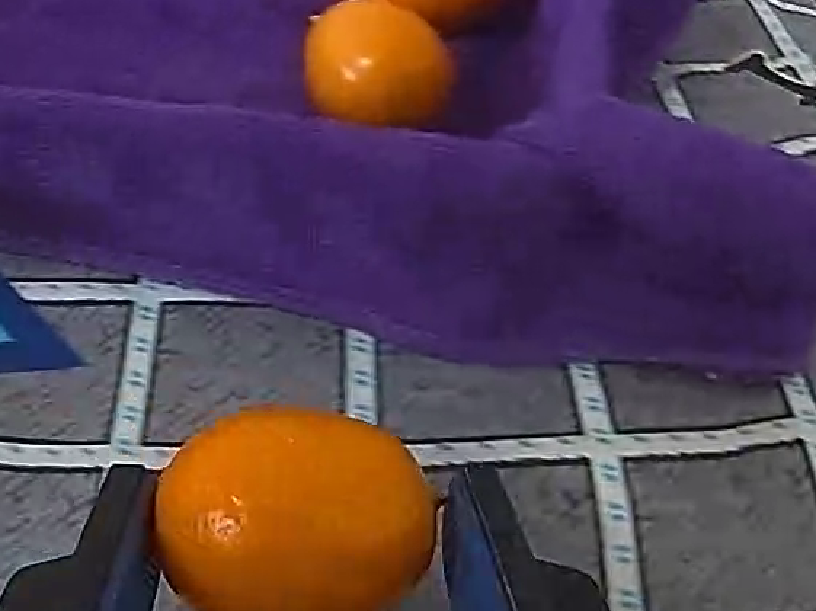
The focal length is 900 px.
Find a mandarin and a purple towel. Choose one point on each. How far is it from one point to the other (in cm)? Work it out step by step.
Mandarin: pixel (294, 525), depth ≈ 10.5 cm
Purple towel: pixel (141, 147), depth ≈ 16.8 cm
Offset in the image plane ≈ 6.1 cm
Depth offset = 16.8 − 10.5 = 6.3 cm
Total distance = √(offset in the image plane² + depth offset²) = √(6.1² + 6.3²) = 8.8 cm
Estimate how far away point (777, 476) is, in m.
0.143
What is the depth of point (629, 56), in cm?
19.9
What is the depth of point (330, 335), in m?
0.175
